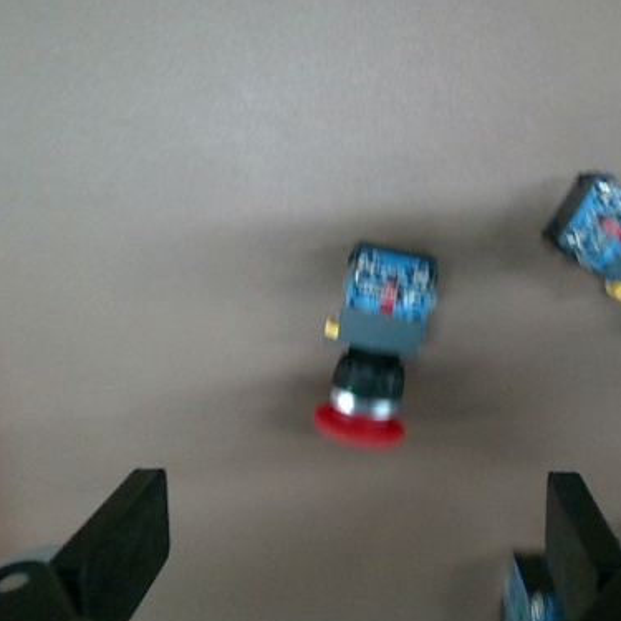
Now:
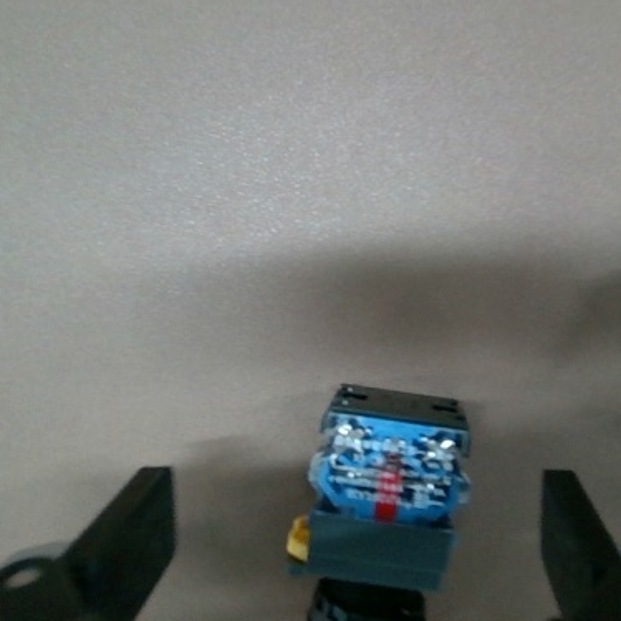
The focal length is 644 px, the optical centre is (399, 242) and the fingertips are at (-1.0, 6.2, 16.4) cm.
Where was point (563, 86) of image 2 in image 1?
[511, 59]
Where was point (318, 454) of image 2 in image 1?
[347, 276]
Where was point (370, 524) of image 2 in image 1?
[377, 316]
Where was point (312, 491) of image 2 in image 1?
[342, 296]
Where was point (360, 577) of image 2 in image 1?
[368, 346]
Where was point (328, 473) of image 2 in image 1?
[352, 287]
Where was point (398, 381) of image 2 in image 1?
[394, 242]
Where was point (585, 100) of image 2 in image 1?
[524, 69]
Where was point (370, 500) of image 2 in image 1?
[377, 303]
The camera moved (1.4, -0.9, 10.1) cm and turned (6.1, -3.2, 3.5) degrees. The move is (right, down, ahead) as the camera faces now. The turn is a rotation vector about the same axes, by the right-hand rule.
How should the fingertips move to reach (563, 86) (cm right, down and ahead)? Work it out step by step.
Same point in image 1: (511, 59)
Lens distortion: small
Without the rotation = (511, 59) rotated by (-6.1, 3.2, -3.5) degrees = (536, 122)
Disparity in y = 122 - 86 = 36 px
Pixels from centre = 122 - 242 = -120 px
Depth = (focal length × move down - pixels from centre × move ahead) / disparity = (644 × (-0.9) - (-120) × 10.1) / 36 = (-579.6 - (-1212)) / 36 = 632.4 / 36 = 17.6 cm
Right of the camera = (x - centre x) × depth / focal length = (563 - 399) × 17.6 / 644 = 4.5 cm
Down from the camera = (y - centre y) × depth / focal length = (86 - 242) × 17.6 / 644 = -4.3 cm
Offset = (right, down, depth) - fingertips = (4.5, -4.3, 17.6) - (-1.0, 6.2, 16.4) = (5.5, -10.5, 1.2) cm
Is that point where the fingertips would close? no
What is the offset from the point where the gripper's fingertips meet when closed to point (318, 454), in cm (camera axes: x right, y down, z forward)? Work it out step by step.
Same point in image 1: (347, 276)
Lens distortion: small
Without the rotation = (347, 276) rotated by (-6.1, 3.2, -3.5) degrees = (387, 347)
Disparity in y = 347 - 454 = -107 px
Pixels from centre = 347 - 242 = 105 px
Depth = (focal length × move down - pixels from centre × move ahead) / disparity = (644 × (-0.9) - 105 × 10.1) / (-107) = (-579.6 - 1060.5) / (-107) = -1640.1 / (-107) = 15.3 cm
Right of the camera = (x - centre x) × depth / focal length = (318 - 399) × 15.3 / 644 = -1.9 cm
Down from the camera = (y - centre y) × depth / focal length = (454 - 242) × 15.3 / 644 = 5.0 cm
Offset = (right, down, depth) - fingertips = (-1.9, 5.0, 15.3) - (-1.0, 6.2, 16.4) = (-0.9, -1.2, -1.1) cm
Is that point where the fingertips would close? maybe
